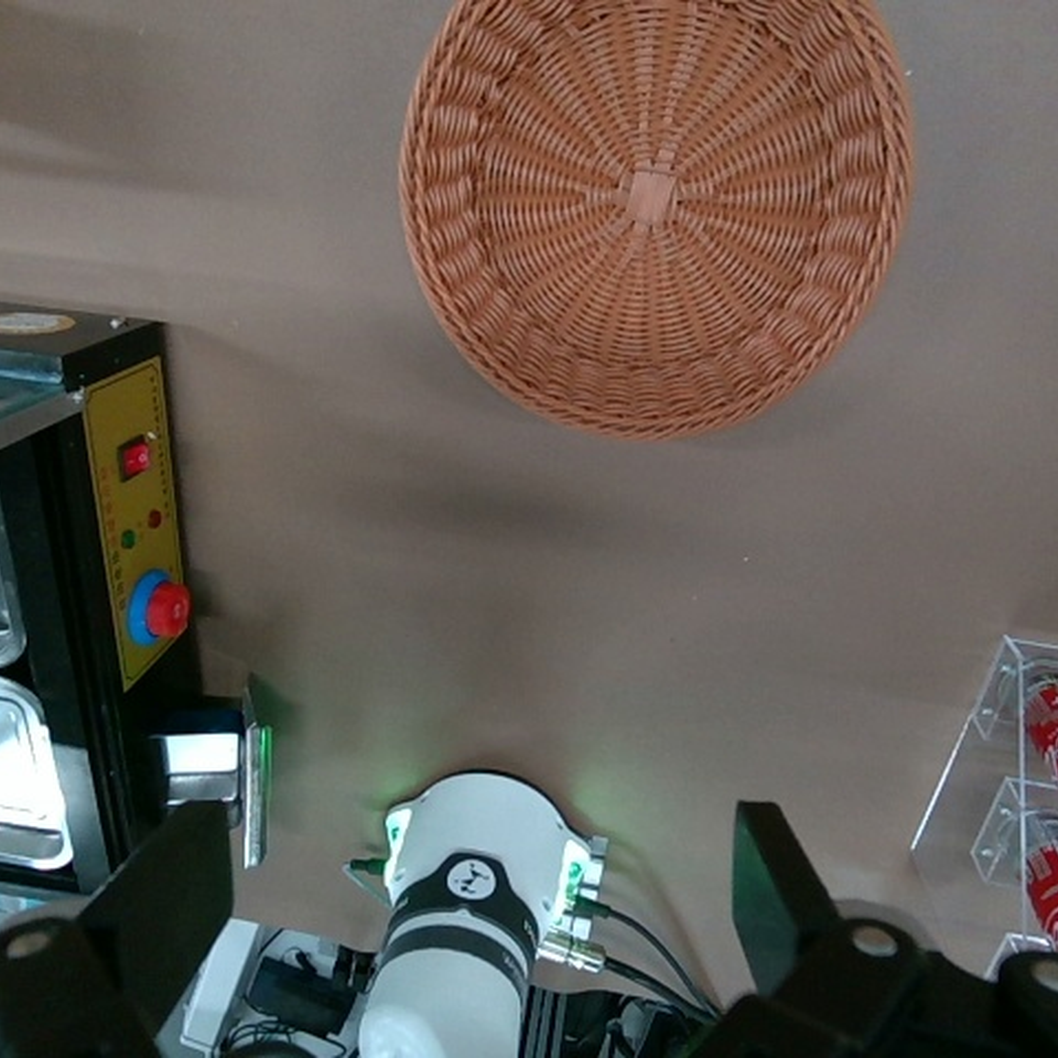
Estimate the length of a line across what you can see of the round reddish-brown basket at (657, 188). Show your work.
Physical size ≈ 28.9 cm
Edge pixels: (404, 219), (902, 219)
Size in pixels = 902 - 404 = 498 px
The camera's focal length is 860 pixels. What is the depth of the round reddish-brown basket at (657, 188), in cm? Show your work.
Depth = focal length · physical size / size in pixels = 860 · 28.9 / 498 = 49.9 cm
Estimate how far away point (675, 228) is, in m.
0.537
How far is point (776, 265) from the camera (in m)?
0.539
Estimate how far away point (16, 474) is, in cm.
53.0
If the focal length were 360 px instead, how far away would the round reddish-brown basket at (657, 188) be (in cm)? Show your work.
Depth = focal length · physical size / size in pixels = 360 · 28.9 / 498 = 20.9 cm
